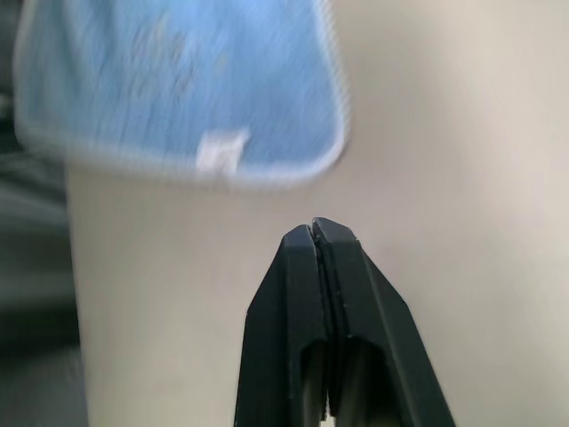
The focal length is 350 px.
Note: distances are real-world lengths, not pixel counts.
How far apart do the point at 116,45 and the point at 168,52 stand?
0.033m

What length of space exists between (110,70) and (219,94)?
7.1 cm

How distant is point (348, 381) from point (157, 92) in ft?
0.670

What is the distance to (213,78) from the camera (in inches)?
8.51

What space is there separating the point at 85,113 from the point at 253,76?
105mm

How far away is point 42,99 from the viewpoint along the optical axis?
0.704ft

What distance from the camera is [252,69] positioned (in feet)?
0.710

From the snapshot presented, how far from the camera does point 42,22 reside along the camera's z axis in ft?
0.737

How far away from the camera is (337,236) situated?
78mm

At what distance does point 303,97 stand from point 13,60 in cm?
17.3

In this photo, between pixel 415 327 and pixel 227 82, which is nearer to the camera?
pixel 415 327

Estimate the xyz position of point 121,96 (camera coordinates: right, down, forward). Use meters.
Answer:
(-0.097, -0.071, 0.213)

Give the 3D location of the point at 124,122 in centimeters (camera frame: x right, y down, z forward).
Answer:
(-9.3, -5.4, 20.8)

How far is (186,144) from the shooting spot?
20.4 centimetres

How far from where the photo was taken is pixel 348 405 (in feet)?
0.210

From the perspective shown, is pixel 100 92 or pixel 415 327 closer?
pixel 415 327

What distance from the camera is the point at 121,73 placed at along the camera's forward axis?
8.56 inches

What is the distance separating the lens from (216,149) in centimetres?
20.4

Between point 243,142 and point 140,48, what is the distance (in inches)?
3.75

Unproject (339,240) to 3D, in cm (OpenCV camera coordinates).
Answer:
(1.3, 0.6, 7.6)
